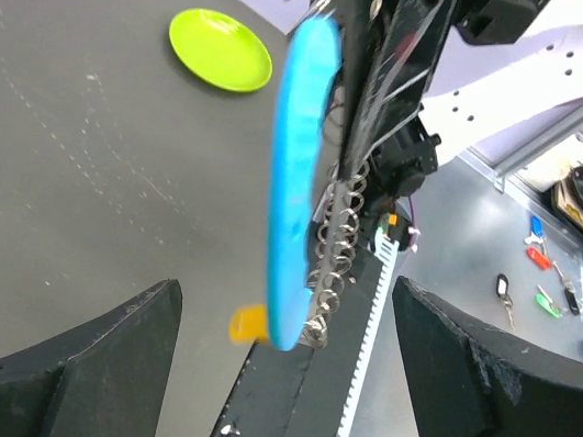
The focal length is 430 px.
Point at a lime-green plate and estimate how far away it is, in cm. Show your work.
Pixel: (219, 49)
Endpoints: (170, 25), (271, 75)
Size in the image = √((271 - 170)² + (75 - 25)²) = 113 px
Physical size ≈ 15.1 cm
Depth = focal length · physical size / size in the image = 430 · 15.1 / 113 = 57.5 cm
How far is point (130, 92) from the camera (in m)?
0.51
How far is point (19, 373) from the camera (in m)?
0.07
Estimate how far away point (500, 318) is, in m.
0.62
